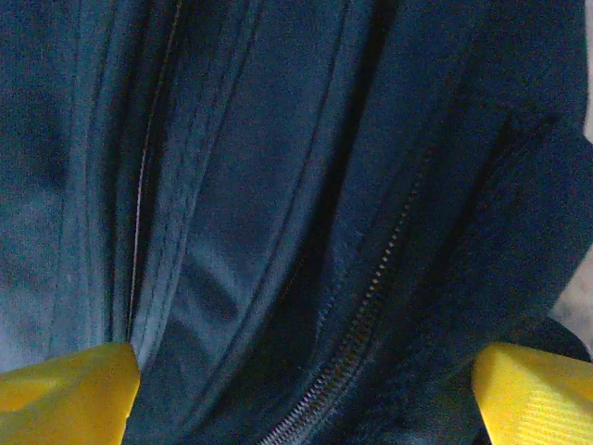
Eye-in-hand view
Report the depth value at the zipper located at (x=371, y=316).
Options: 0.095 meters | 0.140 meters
0.095 meters
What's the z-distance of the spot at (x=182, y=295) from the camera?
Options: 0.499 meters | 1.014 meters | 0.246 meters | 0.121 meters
0.121 meters
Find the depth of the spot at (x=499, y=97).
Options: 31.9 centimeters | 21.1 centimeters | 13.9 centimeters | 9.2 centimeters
9.2 centimeters
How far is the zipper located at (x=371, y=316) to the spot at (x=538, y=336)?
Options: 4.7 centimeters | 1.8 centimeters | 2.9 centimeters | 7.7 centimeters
4.7 centimeters
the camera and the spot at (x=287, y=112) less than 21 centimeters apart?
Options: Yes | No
Yes
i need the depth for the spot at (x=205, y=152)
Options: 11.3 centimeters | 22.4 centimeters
11.3 centimeters
